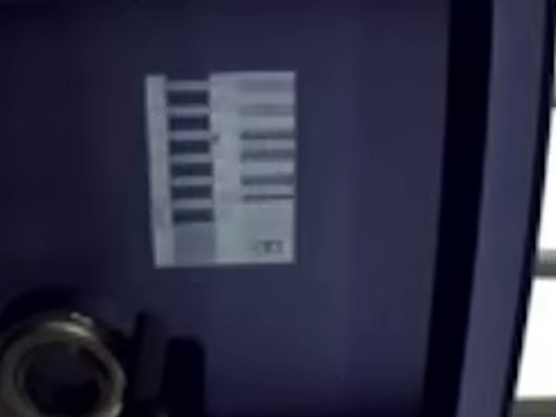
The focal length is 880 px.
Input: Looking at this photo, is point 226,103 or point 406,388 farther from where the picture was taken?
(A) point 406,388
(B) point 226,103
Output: A
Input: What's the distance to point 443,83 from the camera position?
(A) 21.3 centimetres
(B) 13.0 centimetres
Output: A
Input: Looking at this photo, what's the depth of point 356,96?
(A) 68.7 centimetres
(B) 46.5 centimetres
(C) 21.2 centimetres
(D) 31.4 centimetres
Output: C
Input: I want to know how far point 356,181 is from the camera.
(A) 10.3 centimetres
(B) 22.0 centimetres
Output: B
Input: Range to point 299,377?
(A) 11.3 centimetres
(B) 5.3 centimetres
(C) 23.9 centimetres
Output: C
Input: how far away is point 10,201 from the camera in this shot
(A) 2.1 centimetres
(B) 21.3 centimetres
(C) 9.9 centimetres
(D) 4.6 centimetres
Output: B
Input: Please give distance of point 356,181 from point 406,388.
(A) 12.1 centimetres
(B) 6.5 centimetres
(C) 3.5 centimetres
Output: B
